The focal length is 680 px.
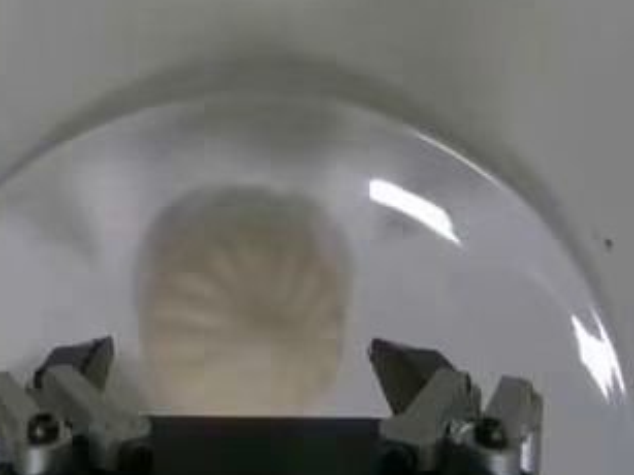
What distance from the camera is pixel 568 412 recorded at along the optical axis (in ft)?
1.028

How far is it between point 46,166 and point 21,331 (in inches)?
2.52

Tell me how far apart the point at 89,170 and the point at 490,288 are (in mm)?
172

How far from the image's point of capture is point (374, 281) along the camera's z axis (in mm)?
290

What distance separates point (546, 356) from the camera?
30.8 cm

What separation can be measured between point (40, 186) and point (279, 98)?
0.096 m

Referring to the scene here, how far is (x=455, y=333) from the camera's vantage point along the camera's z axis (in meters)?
0.301

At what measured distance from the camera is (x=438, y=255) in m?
0.293

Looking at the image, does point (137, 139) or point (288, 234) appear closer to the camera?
point (137, 139)

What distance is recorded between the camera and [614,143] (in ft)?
1.085

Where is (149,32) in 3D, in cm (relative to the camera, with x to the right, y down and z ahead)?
(-6.9, -8.5, 26.7)

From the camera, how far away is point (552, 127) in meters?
0.321

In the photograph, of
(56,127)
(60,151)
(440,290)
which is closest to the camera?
(60,151)

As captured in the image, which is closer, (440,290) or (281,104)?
(281,104)

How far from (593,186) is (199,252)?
184mm

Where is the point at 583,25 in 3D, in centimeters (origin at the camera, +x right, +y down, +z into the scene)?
(12.0, -9.8, 32.5)

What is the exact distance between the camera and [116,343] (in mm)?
260

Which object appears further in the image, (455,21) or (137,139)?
(455,21)

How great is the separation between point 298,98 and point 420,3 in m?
0.083

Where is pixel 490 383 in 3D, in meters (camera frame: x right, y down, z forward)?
(0.071, 0.061, 0.305)

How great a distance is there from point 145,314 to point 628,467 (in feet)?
0.709

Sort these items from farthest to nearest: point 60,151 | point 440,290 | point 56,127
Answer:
point 440,290 → point 56,127 → point 60,151

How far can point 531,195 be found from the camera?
319 millimetres
